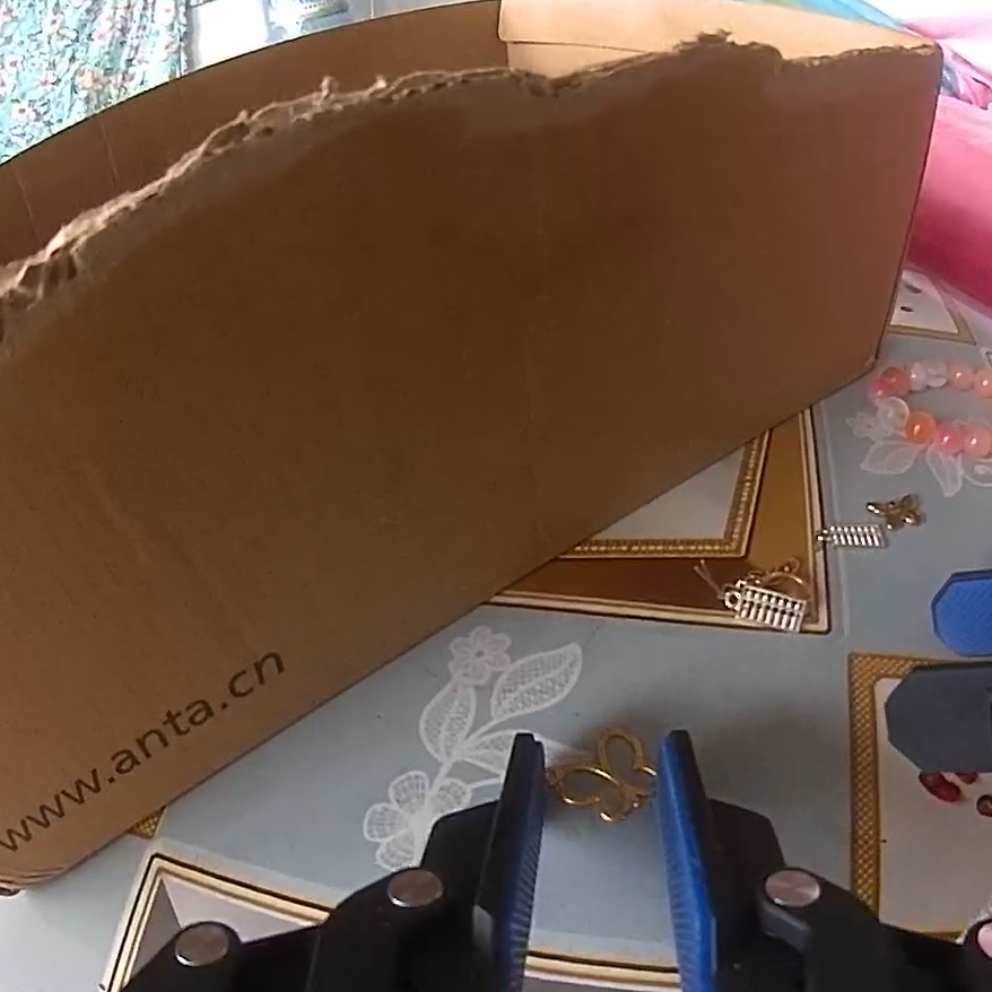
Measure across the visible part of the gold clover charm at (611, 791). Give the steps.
Real size ≈ 1.5 cm
Endpoints: (590, 750), (625, 817)
Size in the image = √((625 − 590)² + (817 − 750)²) = 76 px
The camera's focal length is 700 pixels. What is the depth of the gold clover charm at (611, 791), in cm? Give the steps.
Depth = focal length × real size / size in the image = 700 × 1.5 / 76 = 13.8 cm
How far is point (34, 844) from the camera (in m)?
0.10
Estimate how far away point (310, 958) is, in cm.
7.0
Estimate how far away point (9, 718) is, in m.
0.08
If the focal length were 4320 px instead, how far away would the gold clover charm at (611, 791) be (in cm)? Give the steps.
Depth = focal length × real size / size in the image = 4320 × 1.5 / 76 = 85.3 cm
